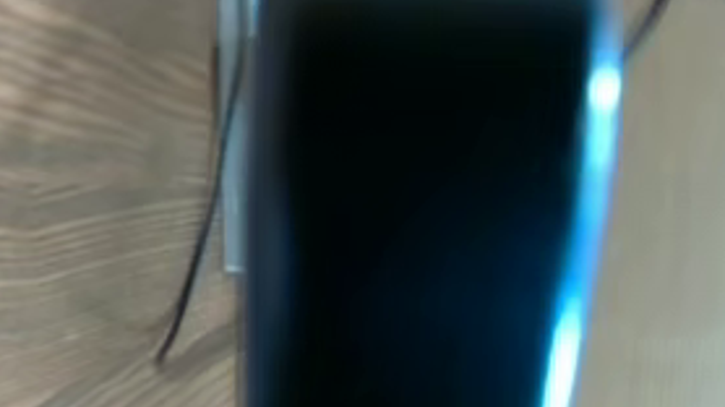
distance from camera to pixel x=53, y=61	35.9 cm
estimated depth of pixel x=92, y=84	39.0 cm
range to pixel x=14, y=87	33.2 cm
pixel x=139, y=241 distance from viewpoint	43.4 cm
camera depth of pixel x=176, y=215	47.6 cm
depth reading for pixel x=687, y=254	89.9 cm
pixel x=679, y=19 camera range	90.1 cm
